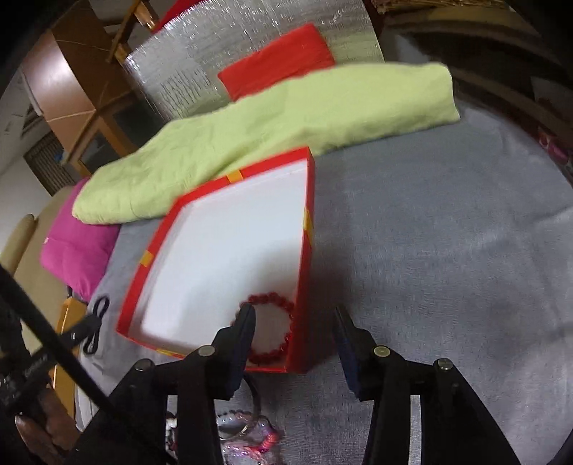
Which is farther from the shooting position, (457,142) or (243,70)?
(243,70)

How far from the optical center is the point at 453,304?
12.8 centimetres

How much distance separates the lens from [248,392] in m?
0.15

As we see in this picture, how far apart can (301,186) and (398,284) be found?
0.17 meters

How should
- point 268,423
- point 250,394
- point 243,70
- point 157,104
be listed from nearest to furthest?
point 268,423
point 250,394
point 243,70
point 157,104

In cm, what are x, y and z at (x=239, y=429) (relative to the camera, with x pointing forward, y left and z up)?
(12.9, 4.1, -14.1)

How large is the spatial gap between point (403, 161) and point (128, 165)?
0.59 meters

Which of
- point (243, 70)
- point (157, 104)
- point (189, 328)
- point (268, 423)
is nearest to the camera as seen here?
point (268, 423)

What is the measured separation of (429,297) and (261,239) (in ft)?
0.57

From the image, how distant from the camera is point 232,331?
94 mm

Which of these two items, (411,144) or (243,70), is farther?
(243,70)

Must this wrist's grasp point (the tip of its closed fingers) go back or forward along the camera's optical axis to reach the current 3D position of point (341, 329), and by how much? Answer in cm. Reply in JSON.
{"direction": "back", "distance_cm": 3.5}

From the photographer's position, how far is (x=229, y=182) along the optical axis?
1.084 feet

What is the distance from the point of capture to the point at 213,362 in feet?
0.24

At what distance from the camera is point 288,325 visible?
6.60 inches

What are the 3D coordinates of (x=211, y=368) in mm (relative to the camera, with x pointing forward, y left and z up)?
(72, 30, -45)

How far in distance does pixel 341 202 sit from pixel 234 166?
19.9 centimetres

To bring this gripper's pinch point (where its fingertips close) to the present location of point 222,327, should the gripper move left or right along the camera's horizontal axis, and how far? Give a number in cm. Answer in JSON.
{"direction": "left", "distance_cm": 6.5}

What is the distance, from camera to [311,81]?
303 millimetres

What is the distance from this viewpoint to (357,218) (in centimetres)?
21.0

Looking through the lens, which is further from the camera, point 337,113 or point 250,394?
point 337,113

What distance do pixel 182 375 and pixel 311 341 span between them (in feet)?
0.36

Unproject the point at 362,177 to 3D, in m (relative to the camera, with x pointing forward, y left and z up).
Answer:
(0.243, -0.086, 0.090)

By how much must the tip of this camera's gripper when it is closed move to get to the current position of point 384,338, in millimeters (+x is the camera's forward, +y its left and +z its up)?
(7, -65, -25)

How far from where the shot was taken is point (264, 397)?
14.1 cm

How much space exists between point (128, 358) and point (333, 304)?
29.4cm

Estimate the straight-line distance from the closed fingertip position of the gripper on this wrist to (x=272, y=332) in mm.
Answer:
52
